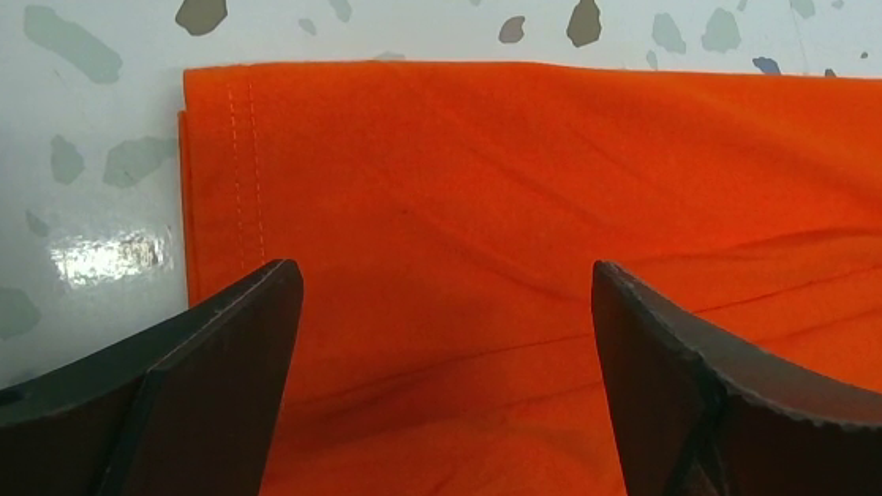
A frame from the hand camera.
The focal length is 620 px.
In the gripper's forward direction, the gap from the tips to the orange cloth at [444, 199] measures 0.05 m.
